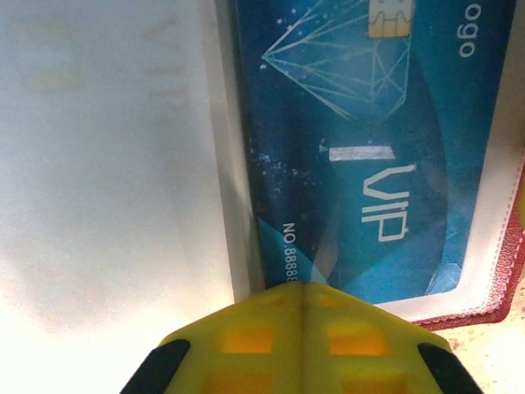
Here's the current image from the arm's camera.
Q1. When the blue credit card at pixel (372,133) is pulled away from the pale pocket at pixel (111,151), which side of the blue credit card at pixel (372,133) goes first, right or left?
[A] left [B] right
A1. B

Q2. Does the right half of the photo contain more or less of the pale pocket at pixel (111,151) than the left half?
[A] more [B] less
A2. B

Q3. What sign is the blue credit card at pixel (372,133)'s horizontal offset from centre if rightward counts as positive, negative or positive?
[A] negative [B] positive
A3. B

